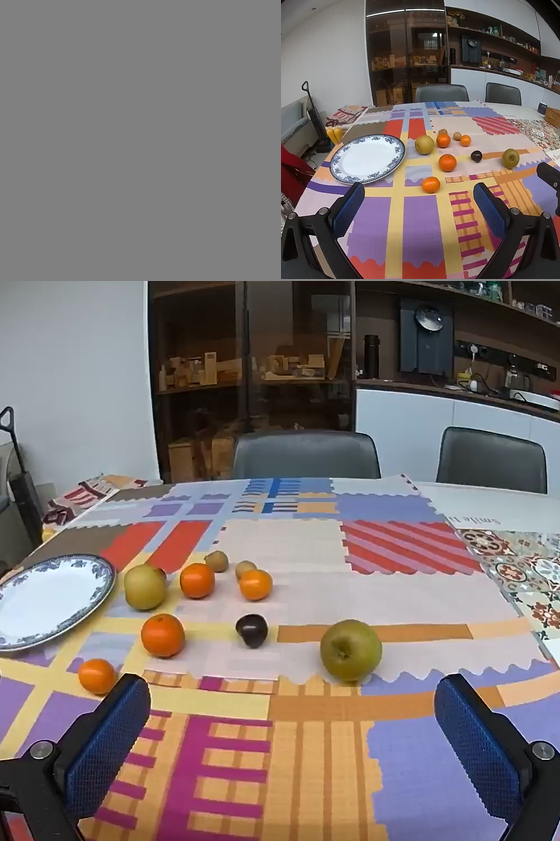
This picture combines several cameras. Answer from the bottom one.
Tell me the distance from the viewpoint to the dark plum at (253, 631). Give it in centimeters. 29.5 cm
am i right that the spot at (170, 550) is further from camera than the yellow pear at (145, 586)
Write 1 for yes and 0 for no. 1
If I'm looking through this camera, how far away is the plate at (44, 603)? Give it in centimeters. 36.4 cm
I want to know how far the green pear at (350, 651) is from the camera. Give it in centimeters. 24.6 cm
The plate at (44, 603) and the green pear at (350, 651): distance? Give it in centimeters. 37.2 cm
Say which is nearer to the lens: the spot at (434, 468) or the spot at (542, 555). the spot at (542, 555)
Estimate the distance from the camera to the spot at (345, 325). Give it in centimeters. 111.9 cm
